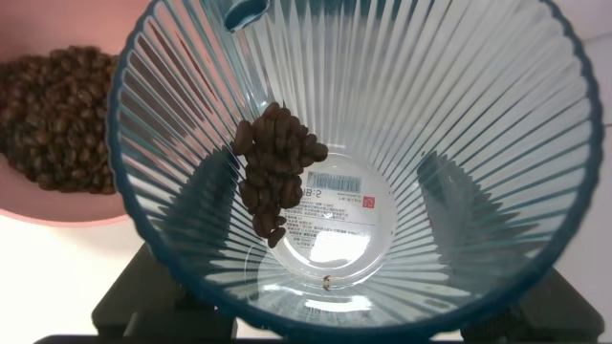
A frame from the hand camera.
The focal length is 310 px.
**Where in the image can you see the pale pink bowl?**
<57, 206>

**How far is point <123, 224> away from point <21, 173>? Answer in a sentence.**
distance from point <123, 224> to point <21, 173> is roughly 7.4 cm

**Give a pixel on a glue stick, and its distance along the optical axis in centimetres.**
I don't see the glue stick anywhere in the frame.

